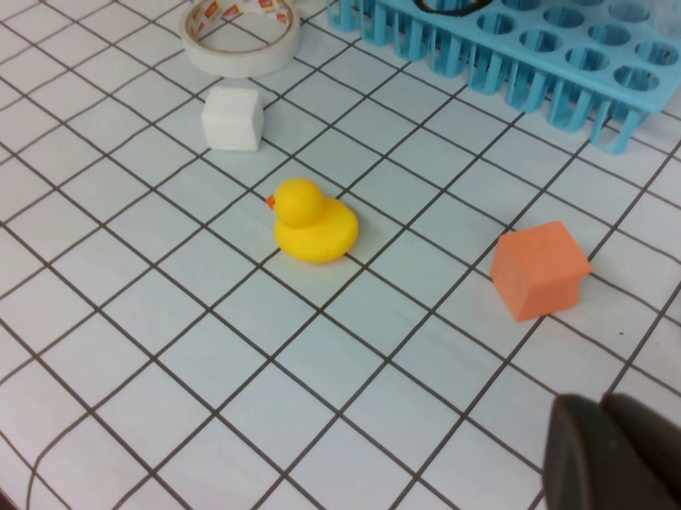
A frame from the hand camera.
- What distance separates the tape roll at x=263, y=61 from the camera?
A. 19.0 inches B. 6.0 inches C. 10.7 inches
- A. 19.0 inches
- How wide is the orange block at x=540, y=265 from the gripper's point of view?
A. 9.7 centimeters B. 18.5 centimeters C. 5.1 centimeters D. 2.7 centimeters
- C. 5.1 centimeters
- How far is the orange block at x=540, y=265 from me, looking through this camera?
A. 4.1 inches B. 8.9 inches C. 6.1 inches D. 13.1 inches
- D. 13.1 inches
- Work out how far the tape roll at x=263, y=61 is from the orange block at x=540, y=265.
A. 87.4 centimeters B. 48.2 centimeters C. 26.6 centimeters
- C. 26.6 centimeters
